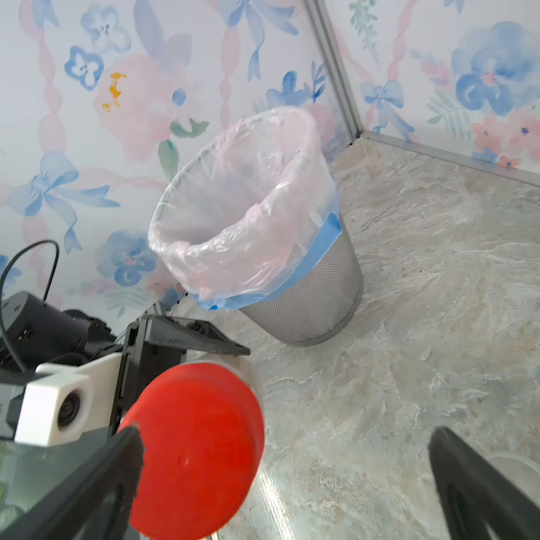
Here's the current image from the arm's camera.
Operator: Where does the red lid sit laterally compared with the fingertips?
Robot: Maybe 1.7 in left.
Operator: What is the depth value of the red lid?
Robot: That's 5.3 in.
